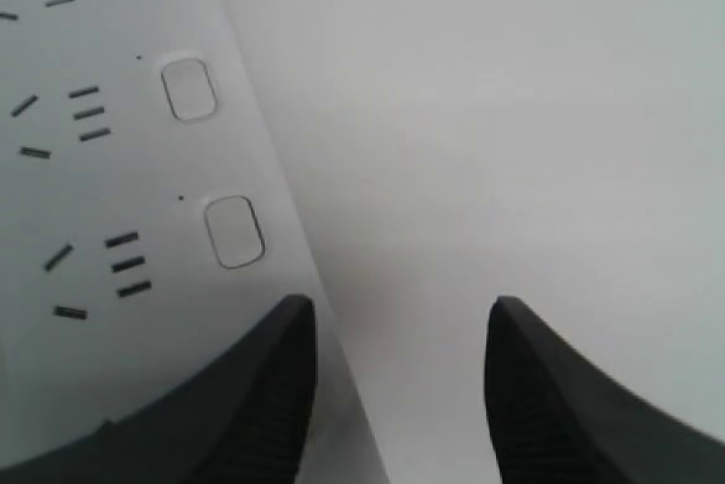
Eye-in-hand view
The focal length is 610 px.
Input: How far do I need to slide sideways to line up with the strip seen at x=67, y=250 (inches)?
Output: 2.9 inches to the left
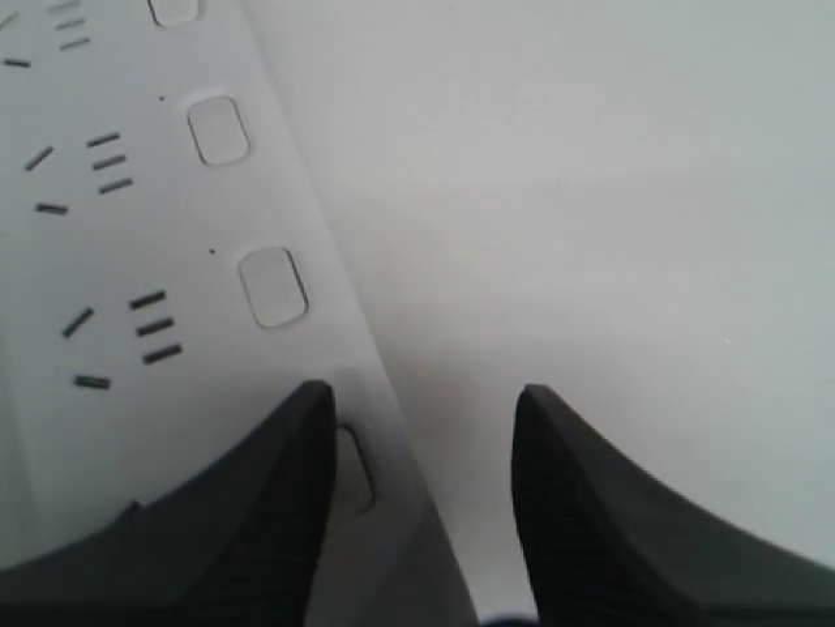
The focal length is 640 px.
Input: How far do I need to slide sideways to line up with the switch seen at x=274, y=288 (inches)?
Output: 1.2 inches to the left
